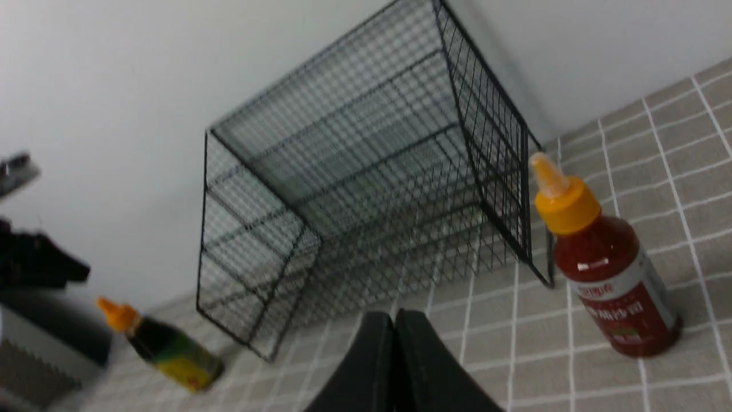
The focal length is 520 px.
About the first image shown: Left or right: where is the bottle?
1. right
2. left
1. right
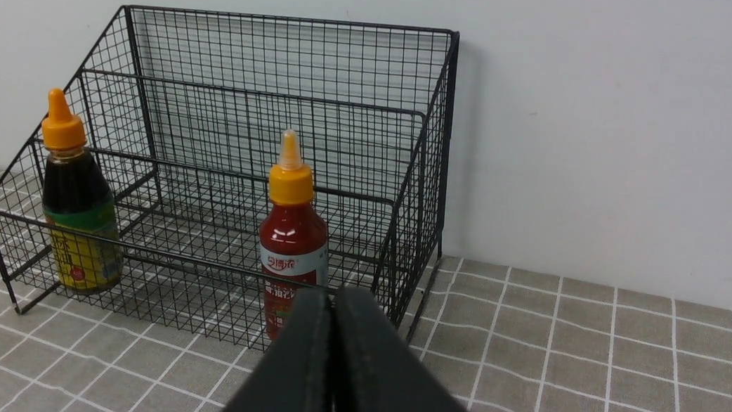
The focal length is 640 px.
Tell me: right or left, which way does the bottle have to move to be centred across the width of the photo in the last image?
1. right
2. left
1. right
